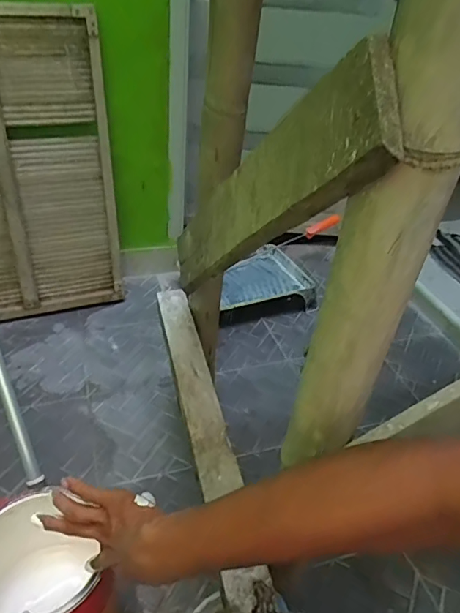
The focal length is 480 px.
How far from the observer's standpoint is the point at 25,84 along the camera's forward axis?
1088 mm

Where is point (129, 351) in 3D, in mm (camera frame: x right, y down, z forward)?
(-253, 113, 1215)

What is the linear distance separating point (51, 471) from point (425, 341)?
3.170ft

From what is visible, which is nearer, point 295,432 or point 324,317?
point 324,317

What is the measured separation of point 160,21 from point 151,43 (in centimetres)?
5.6

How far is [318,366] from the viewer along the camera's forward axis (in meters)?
0.396

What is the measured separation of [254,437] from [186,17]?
0.978 m

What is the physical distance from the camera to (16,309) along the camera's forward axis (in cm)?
129.2

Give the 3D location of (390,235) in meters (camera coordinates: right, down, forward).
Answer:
(0.101, -0.045, 0.307)

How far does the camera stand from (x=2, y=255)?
1.217 metres

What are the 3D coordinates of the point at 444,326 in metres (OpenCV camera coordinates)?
(0.581, 0.055, 1.313)

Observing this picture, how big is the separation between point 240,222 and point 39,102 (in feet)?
2.780

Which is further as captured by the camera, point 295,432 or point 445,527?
point 295,432

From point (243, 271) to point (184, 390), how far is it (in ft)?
2.503

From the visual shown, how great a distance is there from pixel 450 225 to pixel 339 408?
4.914 feet

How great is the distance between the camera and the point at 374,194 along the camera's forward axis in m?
0.294

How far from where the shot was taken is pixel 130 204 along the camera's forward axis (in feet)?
4.683

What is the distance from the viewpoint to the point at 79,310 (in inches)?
53.35

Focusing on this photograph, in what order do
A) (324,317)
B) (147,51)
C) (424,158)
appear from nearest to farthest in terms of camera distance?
(424,158) < (324,317) < (147,51)

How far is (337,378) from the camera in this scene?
0.383 m

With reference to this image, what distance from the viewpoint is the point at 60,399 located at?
1.083 m

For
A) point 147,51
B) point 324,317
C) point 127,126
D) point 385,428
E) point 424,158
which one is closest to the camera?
point 424,158

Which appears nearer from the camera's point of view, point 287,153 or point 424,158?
point 424,158
